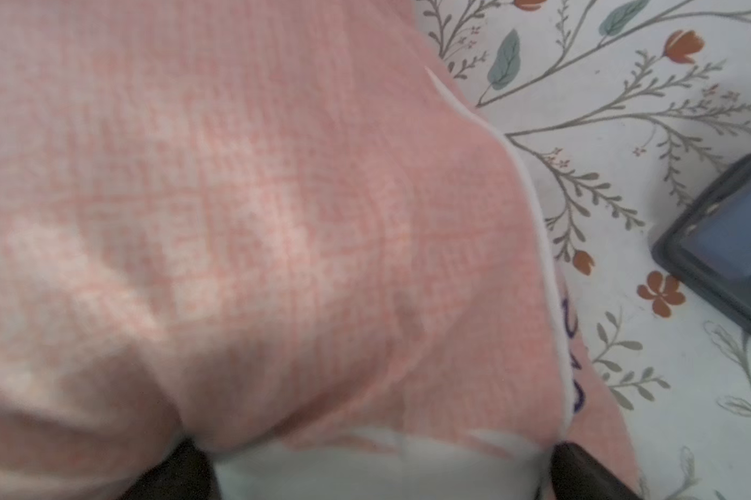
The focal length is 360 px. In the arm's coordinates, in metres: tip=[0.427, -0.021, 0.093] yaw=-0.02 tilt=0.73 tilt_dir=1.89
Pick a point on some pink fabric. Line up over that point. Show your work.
Pink fabric: pixel (182, 236)
Going straight down, the gripper lands at: (430, 415)
Offset right in the picture ≈ -0.020 m
Offset up in the picture ≈ 0.046 m
Picture right, in the arm's axes = (cos(yaw), sin(yaw)) = (cos(-0.02), sin(-0.02)) = (1.000, -0.020)
Picture up, in the arm's axes = (-sin(yaw), cos(yaw)) = (0.020, 1.000)
Move = offset right × picture right + offset up × picture up = -0.020 × (1.000, -0.020) + 0.046 × (0.020, 1.000) = (-0.019, 0.046) m
Target = tip + move = (0.427, -0.021) + (-0.019, 0.046) = (0.408, 0.025) m
Distance to move = √((-0.019)² + 0.046²) = 0.050 m
Already lined up (within 0.02 m)? 0.050 ≥ 0.02, so no
